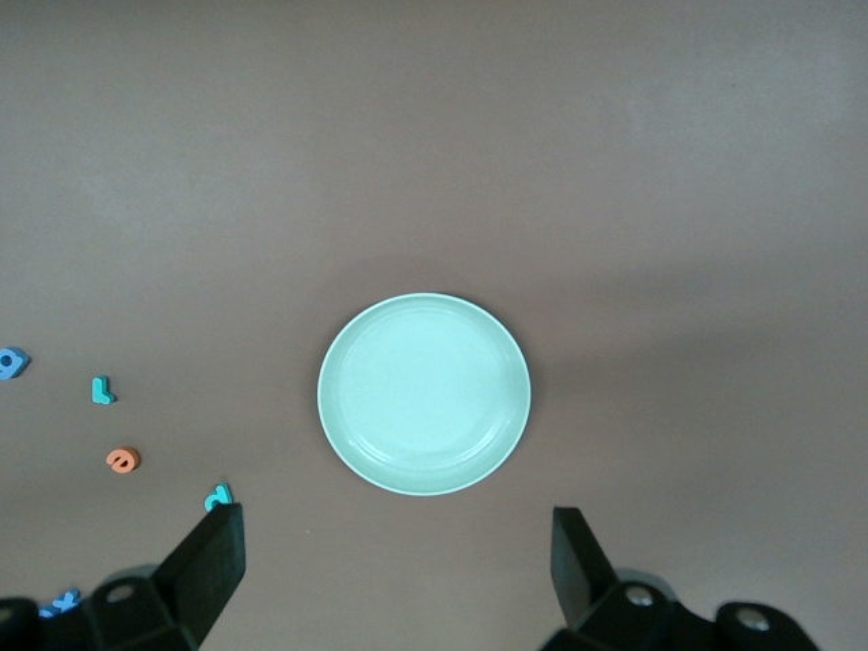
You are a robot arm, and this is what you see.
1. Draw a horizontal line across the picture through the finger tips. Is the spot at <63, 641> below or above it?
below
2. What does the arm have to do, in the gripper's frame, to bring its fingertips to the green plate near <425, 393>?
right 2 millimetres, down 45 millimetres and forward 343 millimetres
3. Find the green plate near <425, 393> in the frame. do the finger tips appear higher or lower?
lower
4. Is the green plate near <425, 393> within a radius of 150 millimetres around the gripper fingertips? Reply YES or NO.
NO
